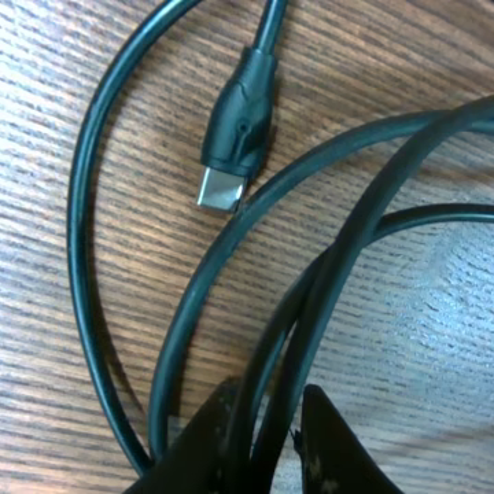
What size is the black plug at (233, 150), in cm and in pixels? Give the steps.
Physical size ≈ 2.9 cm
Edges: (219, 209), (259, 50)
Apparent size = √((259 - 219)² + (209 - 50)²) = 164 px
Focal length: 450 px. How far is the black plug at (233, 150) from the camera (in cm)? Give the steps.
Depth = focal length · physical size / apparent size = 450 · 2.9 / 164 = 8.0 cm
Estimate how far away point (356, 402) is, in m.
0.11
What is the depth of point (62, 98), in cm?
7.4
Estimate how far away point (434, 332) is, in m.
0.11
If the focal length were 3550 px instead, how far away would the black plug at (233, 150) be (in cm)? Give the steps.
Depth = focal length · physical size / apparent size = 3550 · 2.9 / 164 = 62.8 cm
